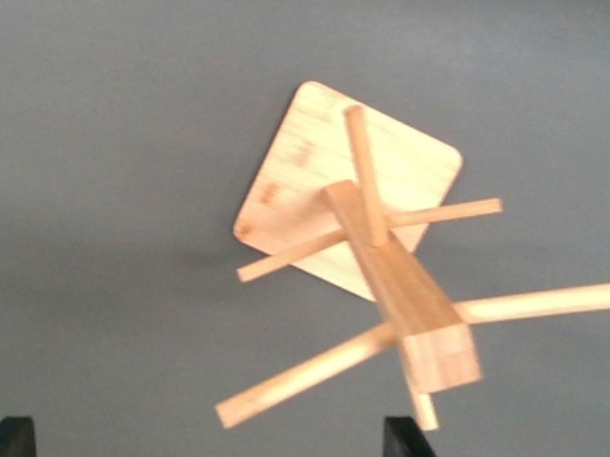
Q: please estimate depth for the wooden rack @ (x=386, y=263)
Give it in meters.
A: Roughly 0.311 meters.
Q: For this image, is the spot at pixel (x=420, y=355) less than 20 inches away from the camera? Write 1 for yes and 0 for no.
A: 1
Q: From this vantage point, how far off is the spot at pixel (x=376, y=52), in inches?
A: Around 21.1 inches.
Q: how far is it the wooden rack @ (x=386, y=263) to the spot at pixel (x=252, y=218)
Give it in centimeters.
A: Around 25.8 centimeters, point to point.
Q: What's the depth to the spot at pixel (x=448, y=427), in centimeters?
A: Depth: 62.4 centimeters.
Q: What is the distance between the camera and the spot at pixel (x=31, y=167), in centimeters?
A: Close to 53.9 centimeters.
